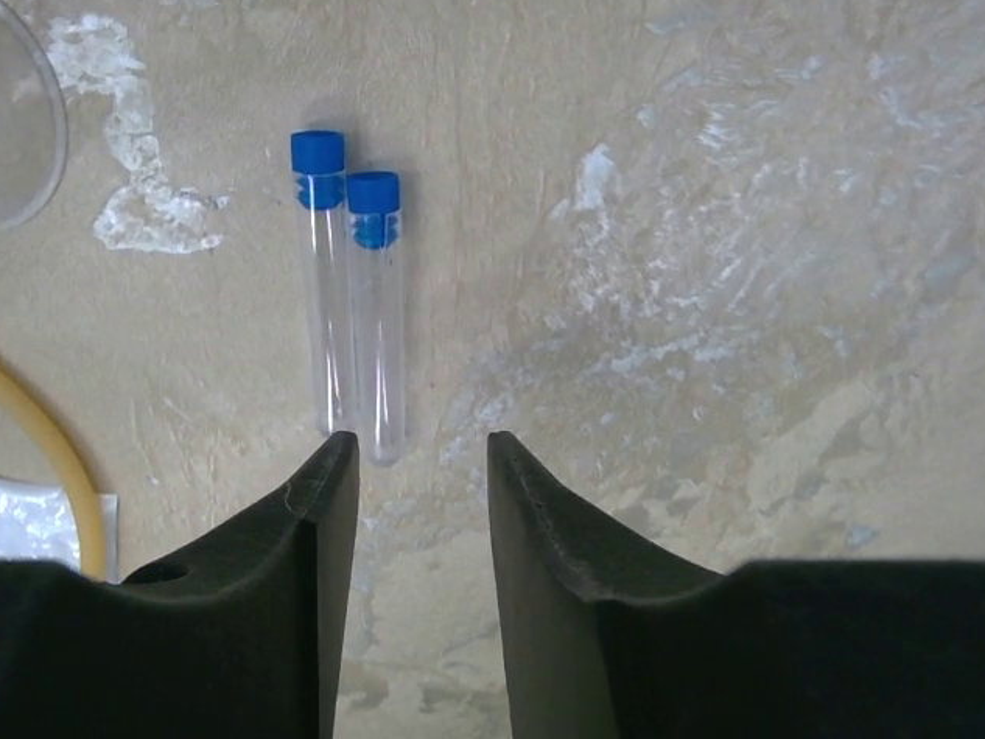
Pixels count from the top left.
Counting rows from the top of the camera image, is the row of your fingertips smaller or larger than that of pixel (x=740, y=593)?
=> Smaller.
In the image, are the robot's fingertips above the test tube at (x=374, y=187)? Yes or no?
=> No.
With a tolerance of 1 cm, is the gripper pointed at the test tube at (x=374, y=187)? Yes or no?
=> No.
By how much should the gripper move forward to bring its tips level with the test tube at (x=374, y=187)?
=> About 5.3 cm.
